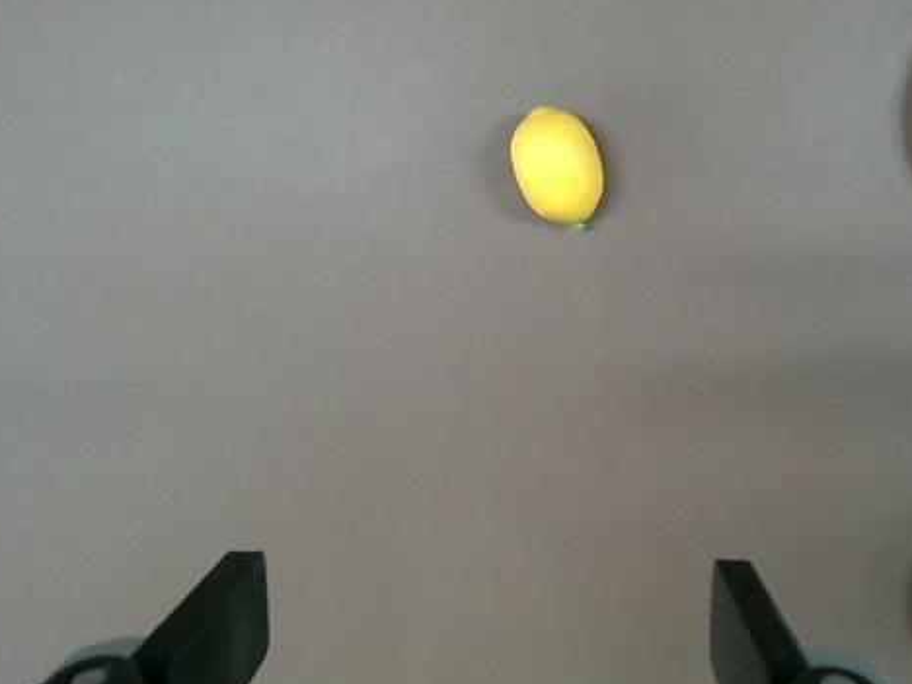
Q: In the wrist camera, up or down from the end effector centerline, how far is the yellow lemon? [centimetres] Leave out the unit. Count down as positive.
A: -13.1
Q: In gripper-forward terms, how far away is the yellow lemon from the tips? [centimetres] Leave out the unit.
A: 37.6
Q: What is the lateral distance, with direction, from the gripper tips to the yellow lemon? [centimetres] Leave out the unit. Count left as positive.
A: -2.4
